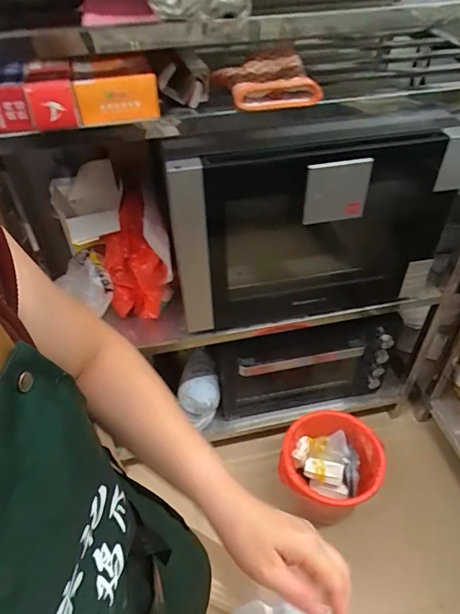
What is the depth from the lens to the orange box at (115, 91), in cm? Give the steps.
Edge pixels: (74, 93), (157, 82)
Real size across the line of sight ≈ 12.9 cm
Apparent size = √((157 − 74)² + (93 − 82)²) = 84 px
Focal length ≈ 440 px
Distance = focal length × real size / apparent size = 440 × 12.9 / 84 = 67.6 cm
